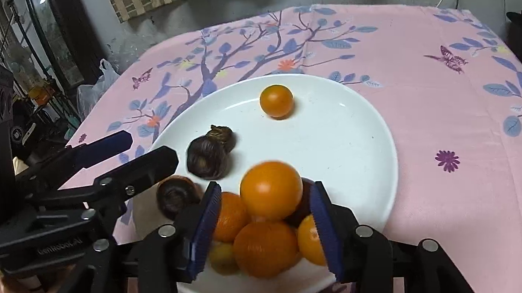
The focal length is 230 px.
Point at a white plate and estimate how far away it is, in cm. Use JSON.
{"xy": [333, 129], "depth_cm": 23.5}
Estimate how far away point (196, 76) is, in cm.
39.5
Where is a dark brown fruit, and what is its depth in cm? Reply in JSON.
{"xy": [206, 160], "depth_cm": 22.3}
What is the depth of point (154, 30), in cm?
110.8
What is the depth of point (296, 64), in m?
0.336
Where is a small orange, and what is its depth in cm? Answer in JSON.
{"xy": [276, 101], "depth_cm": 25.4}
